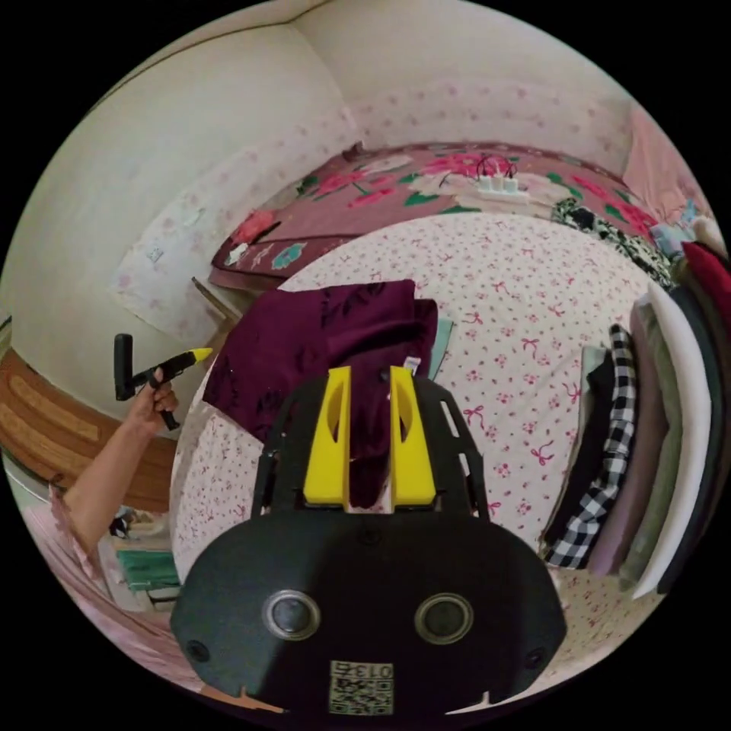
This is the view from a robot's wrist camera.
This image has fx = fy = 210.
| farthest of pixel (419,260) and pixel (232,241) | Pixel (232,241) |
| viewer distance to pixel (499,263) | 29.2 centimeters |
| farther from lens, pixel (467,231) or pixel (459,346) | Pixel (467,231) |
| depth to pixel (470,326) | 26.5 centimeters |
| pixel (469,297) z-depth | 28.5 centimeters |
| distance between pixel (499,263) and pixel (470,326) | 14.7 centimeters |
